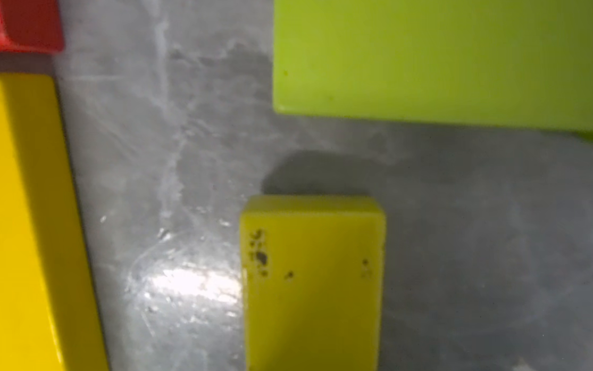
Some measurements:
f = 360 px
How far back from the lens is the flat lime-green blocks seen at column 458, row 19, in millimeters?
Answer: Looks like 60 mm.
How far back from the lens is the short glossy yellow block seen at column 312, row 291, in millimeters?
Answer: Looks like 69 mm.
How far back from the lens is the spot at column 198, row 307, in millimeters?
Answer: Looks like 93 mm.
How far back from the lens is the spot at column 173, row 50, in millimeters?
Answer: Looks like 80 mm.
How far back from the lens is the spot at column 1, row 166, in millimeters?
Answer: Looks like 74 mm.
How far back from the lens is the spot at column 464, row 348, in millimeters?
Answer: Looks like 87 mm.
